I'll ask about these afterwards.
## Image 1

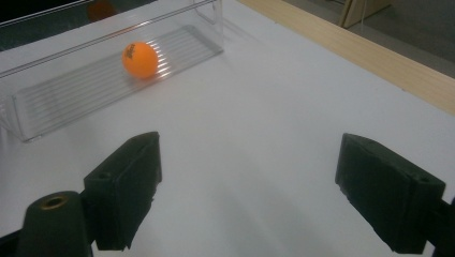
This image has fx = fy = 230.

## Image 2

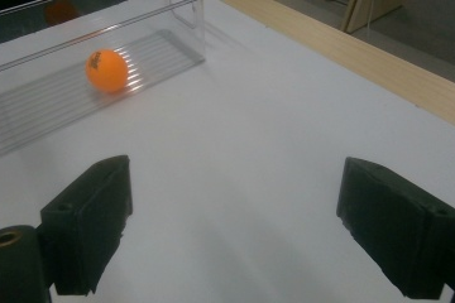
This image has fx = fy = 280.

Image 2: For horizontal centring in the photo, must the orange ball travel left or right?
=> Right.
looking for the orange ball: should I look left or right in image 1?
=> Left.
